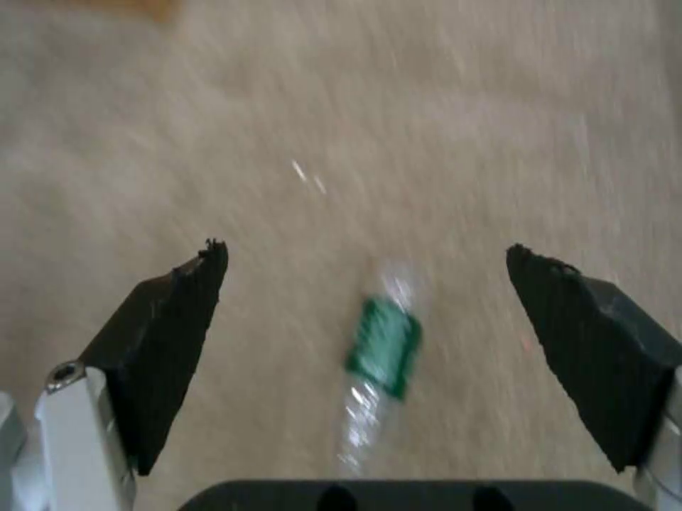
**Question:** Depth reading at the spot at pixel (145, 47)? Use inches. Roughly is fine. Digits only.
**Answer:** 21

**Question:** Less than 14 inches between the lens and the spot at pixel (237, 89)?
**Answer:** No.

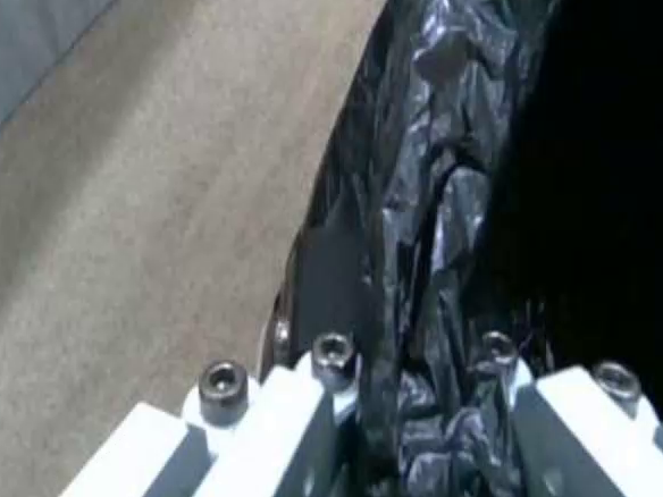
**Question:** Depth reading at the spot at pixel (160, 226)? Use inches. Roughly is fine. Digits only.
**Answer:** 19

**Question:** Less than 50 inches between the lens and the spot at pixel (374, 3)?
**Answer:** Yes.

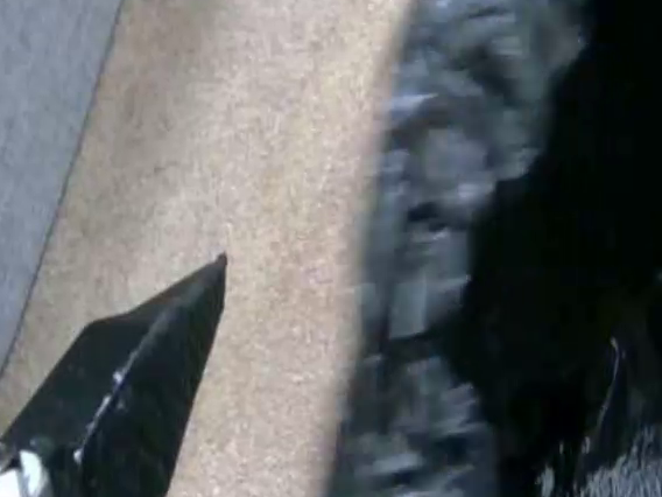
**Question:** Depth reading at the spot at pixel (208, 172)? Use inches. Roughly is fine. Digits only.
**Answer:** 16

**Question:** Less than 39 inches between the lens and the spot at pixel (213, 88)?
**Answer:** Yes.

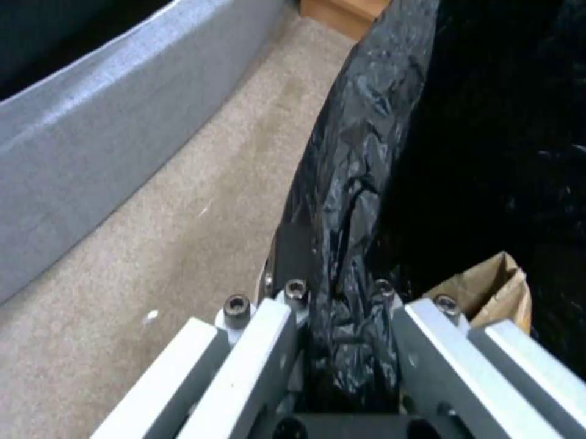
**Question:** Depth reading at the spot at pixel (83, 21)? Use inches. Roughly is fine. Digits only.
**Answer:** 14

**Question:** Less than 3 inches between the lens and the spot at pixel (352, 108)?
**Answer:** No.

